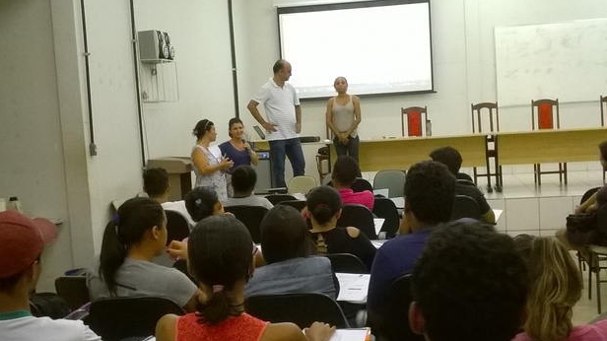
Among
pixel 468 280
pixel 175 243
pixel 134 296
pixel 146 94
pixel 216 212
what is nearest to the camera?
pixel 468 280

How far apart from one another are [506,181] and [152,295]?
7524mm

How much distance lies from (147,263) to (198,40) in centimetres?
627

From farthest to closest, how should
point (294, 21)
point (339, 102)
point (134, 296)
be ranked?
point (294, 21)
point (339, 102)
point (134, 296)

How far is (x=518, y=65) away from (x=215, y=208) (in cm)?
717

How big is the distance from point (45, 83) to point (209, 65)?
3478mm

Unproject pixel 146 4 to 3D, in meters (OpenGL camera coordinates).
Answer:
(-1.55, 1.64, -7.12)

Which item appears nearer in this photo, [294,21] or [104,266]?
[104,266]

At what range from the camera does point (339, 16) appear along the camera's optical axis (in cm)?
1030

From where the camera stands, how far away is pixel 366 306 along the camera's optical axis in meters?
2.67

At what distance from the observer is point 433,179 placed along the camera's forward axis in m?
2.65

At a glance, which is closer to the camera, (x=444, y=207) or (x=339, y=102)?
(x=444, y=207)

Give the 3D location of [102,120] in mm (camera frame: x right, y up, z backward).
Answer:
(-1667, 412, -5970)

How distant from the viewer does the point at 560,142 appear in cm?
813

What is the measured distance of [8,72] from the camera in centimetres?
567

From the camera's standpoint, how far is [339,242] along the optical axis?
328cm

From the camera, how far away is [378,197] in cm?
494

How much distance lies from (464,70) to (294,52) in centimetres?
250

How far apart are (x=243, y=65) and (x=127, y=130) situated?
4.25 metres

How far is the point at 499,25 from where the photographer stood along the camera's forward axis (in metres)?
10.1

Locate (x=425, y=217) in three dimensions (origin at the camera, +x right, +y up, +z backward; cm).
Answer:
(46, -18, -268)

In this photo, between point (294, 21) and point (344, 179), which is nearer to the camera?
point (344, 179)

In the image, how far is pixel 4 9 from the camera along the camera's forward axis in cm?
562
